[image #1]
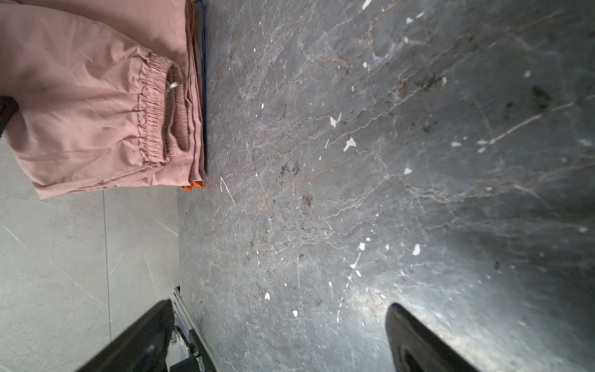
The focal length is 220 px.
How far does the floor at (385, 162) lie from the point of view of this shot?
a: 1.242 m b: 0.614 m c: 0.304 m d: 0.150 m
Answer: d: 0.150 m
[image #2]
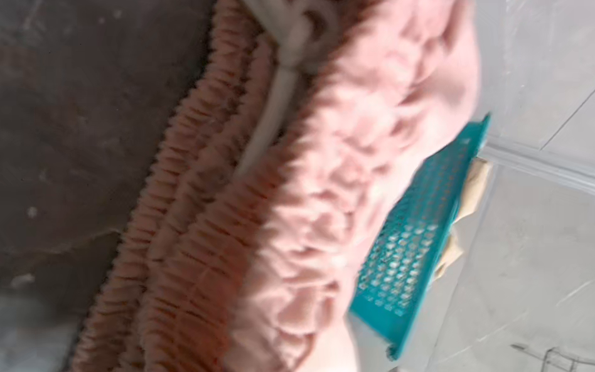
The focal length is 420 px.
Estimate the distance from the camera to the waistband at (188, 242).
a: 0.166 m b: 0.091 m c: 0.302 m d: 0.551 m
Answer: b: 0.091 m
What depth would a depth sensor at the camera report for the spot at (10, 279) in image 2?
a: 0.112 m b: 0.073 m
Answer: b: 0.073 m
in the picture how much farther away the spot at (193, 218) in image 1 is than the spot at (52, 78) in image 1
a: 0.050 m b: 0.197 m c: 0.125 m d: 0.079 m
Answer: b: 0.197 m
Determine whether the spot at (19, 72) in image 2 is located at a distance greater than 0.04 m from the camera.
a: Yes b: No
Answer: a: Yes
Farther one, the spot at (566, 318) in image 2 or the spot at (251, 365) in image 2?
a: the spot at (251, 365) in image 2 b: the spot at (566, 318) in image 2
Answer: b: the spot at (566, 318) in image 2
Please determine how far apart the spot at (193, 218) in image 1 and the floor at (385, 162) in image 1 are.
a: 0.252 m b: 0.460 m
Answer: b: 0.460 m
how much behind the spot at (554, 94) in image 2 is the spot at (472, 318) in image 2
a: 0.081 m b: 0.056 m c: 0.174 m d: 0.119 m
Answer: d: 0.119 m
